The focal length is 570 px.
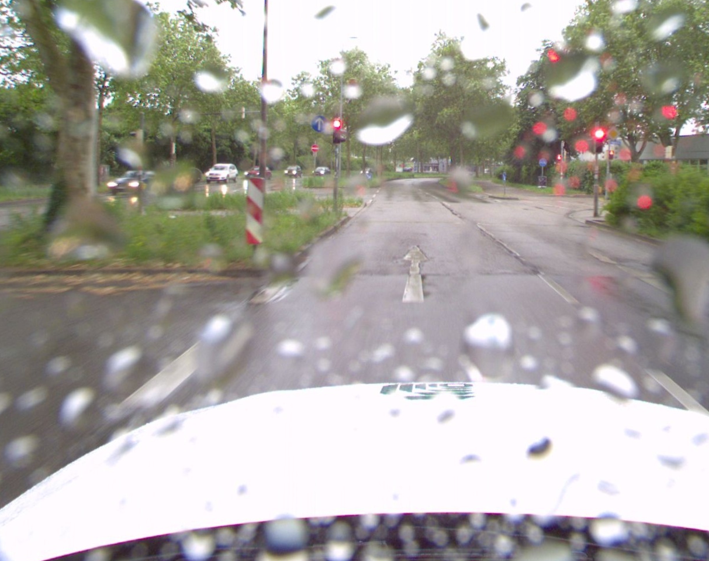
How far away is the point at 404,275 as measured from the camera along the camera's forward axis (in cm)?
827

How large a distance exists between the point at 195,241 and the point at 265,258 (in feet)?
6.73

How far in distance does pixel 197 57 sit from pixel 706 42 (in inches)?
1505

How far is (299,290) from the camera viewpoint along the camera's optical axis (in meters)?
7.49

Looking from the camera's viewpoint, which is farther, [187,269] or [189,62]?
[189,62]

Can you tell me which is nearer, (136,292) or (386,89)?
(136,292)

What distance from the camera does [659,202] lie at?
524 inches

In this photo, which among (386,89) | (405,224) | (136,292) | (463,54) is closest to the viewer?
(136,292)

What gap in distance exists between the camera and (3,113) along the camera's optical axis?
34368mm

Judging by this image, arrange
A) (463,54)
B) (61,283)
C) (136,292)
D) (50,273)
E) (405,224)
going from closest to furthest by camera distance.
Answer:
(136,292), (61,283), (50,273), (405,224), (463,54)

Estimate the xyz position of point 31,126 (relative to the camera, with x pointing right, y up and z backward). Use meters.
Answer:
(-19.51, 9.48, -35.94)

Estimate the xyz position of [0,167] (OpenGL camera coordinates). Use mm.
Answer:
(-22340, 7402, -38328)

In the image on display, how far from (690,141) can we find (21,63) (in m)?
58.3

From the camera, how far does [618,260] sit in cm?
954

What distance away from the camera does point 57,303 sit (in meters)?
7.19

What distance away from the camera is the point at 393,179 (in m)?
75.0

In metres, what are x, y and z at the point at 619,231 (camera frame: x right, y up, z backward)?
(7.03, 1.24, -14.34)

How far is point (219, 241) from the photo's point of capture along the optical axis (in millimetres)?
10022

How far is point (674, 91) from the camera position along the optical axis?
1778 inches

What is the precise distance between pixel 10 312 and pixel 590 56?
41580 mm

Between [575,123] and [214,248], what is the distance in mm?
44531

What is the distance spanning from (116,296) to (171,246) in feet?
5.61
